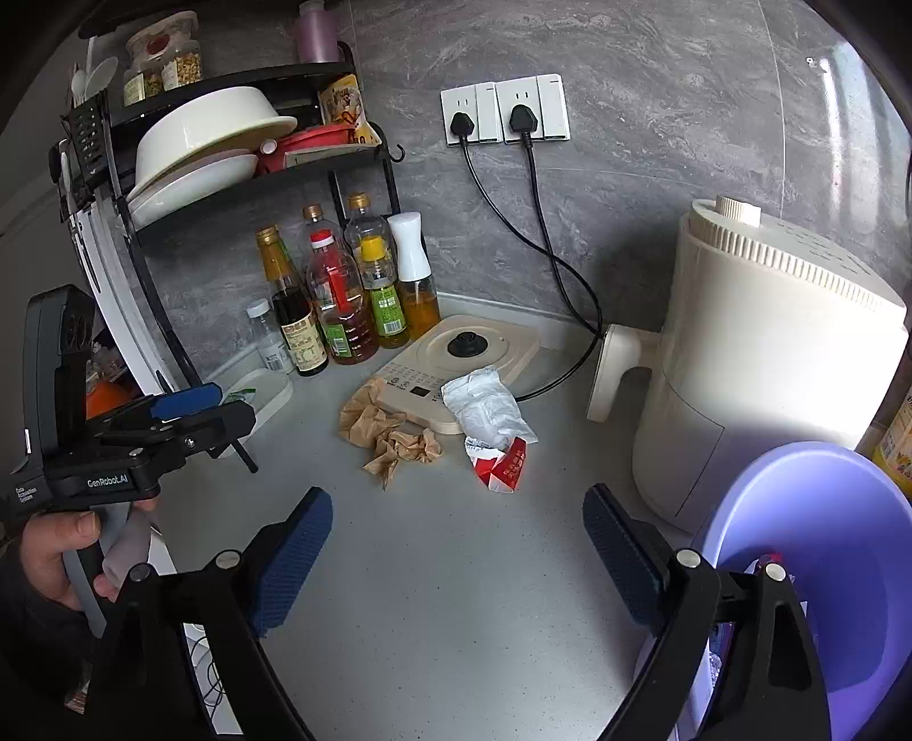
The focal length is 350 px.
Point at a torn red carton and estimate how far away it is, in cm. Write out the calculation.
Location: (499, 469)
Edges: (473, 464), (522, 464)
Size in the image = 522 - 473 = 49 px
Physical size ≈ 4.9 cm
Distance from the camera = focal length * physical size / size in the image = 350 * 4.9 / 49 = 35.0 cm
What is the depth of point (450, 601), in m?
0.253
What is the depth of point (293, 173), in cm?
34.4
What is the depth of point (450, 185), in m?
0.454
